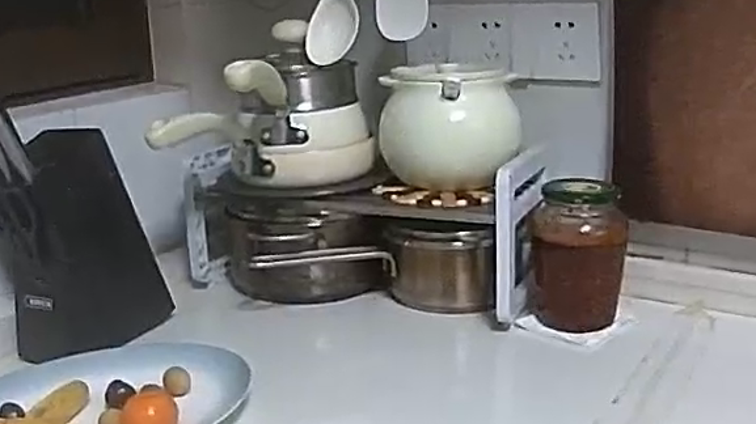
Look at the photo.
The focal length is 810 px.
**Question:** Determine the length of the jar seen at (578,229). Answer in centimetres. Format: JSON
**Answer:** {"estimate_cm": 15.3}

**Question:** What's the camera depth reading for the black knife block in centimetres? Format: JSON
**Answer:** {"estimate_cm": 80.0}

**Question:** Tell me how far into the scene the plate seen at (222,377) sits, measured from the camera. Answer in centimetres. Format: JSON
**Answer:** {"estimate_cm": 72.9}

